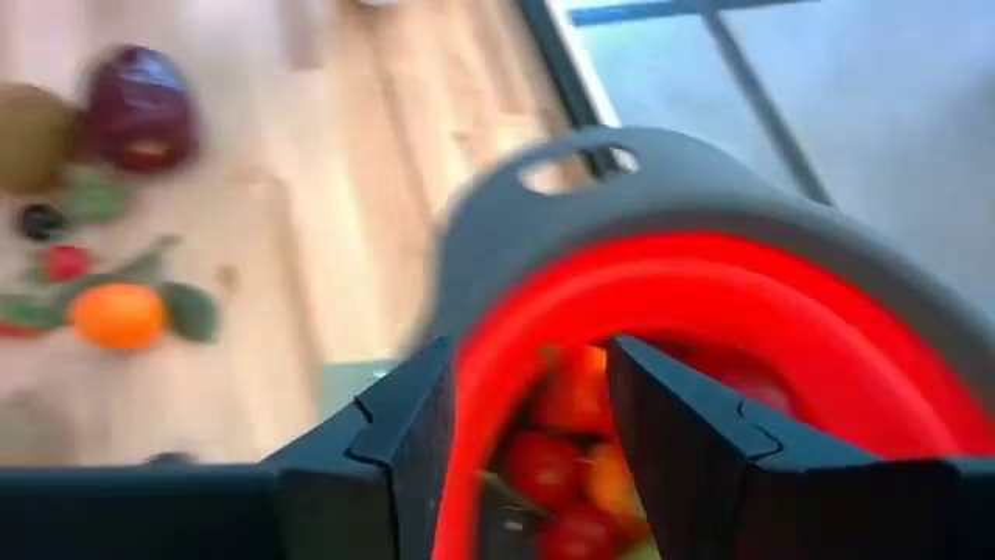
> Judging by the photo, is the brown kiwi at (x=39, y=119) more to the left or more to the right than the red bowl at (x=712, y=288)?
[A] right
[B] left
B
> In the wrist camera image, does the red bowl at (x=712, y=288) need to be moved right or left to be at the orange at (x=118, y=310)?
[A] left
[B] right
A
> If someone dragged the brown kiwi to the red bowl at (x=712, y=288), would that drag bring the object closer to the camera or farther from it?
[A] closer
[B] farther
A
